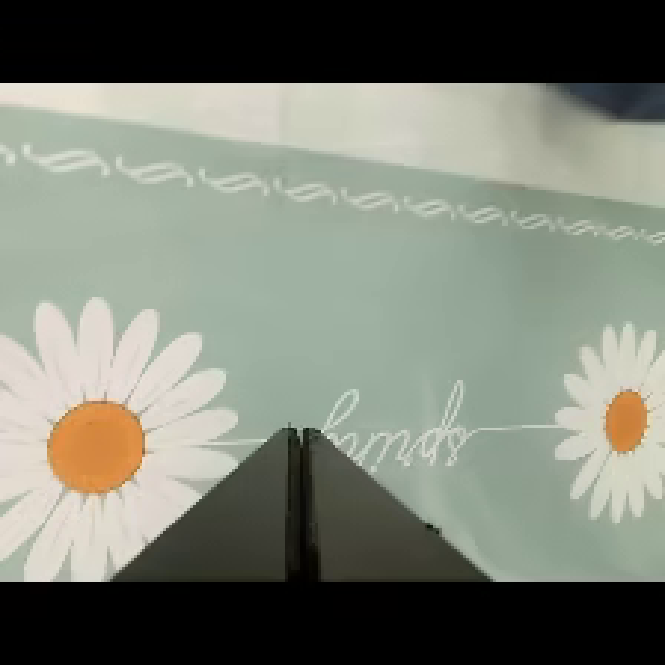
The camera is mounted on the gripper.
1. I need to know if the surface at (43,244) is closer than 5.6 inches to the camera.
No.
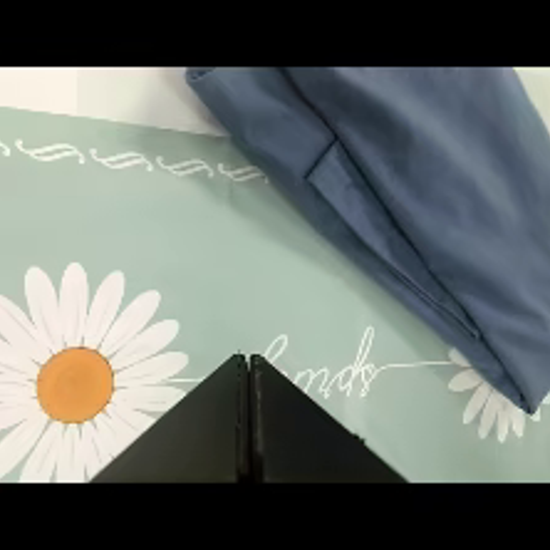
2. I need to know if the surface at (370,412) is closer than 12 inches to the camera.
No.
